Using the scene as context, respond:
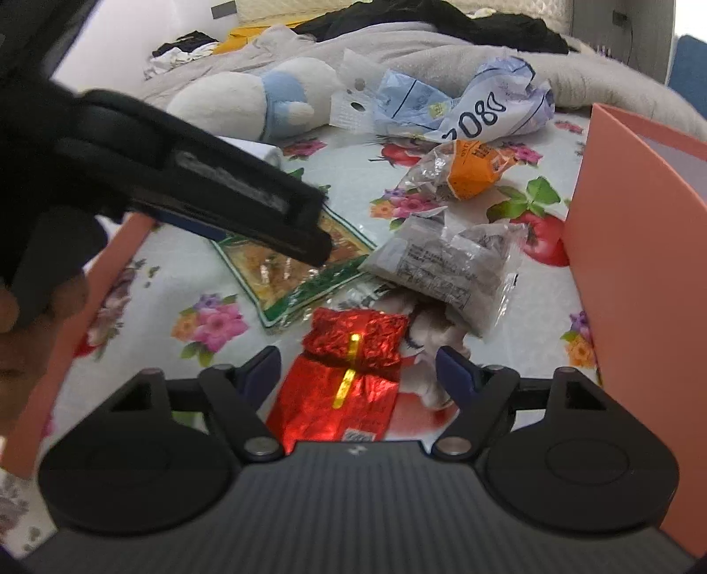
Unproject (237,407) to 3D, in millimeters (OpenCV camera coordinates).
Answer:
(-28, 32, 69)

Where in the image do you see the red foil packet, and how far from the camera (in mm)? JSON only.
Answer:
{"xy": [349, 380], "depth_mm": 159}

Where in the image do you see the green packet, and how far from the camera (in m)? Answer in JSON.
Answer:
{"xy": [287, 283], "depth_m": 0.218}

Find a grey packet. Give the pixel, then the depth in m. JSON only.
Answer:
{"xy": [446, 270], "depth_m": 0.182}

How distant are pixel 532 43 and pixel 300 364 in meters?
0.704

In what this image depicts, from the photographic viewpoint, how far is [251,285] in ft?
0.729

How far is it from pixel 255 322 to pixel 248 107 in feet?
0.781

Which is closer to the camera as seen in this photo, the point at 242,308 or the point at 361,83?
the point at 242,308

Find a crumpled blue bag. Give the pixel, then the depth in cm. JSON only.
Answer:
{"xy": [464, 111], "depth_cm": 30.4}

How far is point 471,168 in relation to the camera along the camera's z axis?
0.743 ft

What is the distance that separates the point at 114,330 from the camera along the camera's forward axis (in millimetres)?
202

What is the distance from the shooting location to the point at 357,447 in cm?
5.6

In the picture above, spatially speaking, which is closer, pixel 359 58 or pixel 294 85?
pixel 294 85

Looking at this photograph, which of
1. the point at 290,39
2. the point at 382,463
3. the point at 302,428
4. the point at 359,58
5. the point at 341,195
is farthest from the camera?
the point at 290,39

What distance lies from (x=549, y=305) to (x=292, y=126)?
31.9cm

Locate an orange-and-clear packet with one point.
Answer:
(469, 172)

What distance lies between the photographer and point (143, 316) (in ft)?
0.689

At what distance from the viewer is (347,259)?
229 mm

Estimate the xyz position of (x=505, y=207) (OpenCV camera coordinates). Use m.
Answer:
(0.128, -0.057, 0.261)

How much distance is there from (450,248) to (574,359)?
10.3cm

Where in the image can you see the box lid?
[89, 309]

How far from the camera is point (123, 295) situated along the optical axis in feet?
0.748

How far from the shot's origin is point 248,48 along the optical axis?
2.385 feet
